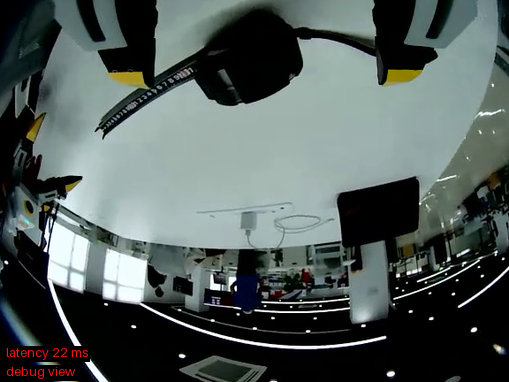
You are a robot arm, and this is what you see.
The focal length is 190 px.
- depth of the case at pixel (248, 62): 0.3ft
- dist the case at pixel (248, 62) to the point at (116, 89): 0.7ft
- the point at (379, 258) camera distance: 12.9ft
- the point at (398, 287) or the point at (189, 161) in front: The point at (189, 161)
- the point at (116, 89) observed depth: 0.6ft
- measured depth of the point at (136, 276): 15.1ft
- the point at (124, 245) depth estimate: 13.2ft
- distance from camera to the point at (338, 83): 0.6ft
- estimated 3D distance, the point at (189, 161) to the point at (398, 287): 20.8ft
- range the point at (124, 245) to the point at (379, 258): 22.0ft
